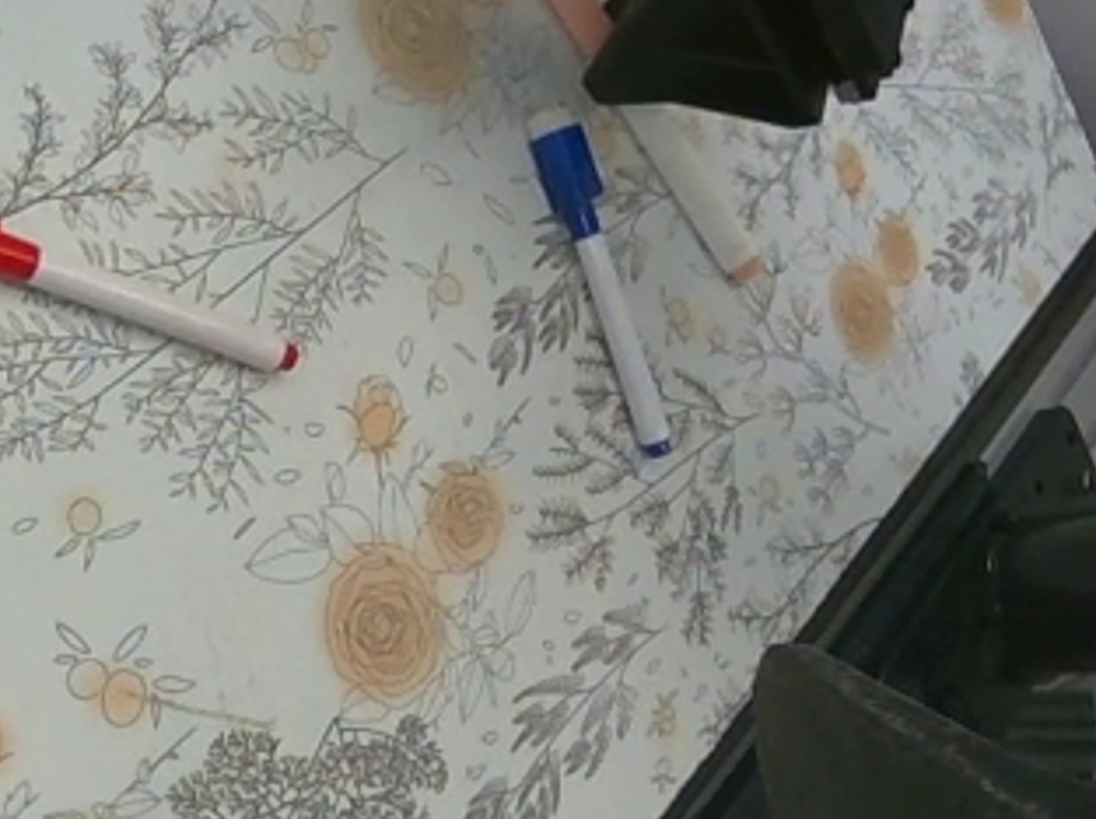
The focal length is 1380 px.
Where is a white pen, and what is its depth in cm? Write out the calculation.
Pixel: (558, 141)
Endpoints: (548, 114), (662, 456)
Apparent size = √((662 − 548)² + (456 − 114)²) = 360 px
Actual size ≈ 10.9 cm
Distance from the camera = focal length × actual size / apparent size = 1380 × 10.9 / 360 = 41.8 cm
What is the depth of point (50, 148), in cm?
31.8
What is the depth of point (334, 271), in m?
0.36
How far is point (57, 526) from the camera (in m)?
0.31
